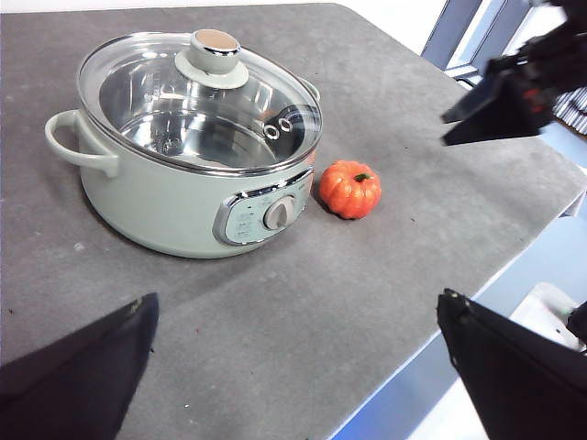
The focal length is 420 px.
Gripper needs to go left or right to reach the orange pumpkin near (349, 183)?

Right

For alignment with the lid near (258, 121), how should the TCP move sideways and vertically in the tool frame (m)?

Left: 0.052 m, then up: 0.006 m

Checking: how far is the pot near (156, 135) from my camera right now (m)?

0.473 m

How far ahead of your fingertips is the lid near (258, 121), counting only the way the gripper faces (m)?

0.418 m

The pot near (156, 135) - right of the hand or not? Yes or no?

No

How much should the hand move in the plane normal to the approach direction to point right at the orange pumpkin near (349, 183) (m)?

Right: 0.065 m, then down: 0.072 m

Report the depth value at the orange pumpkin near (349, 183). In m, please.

0.538 m

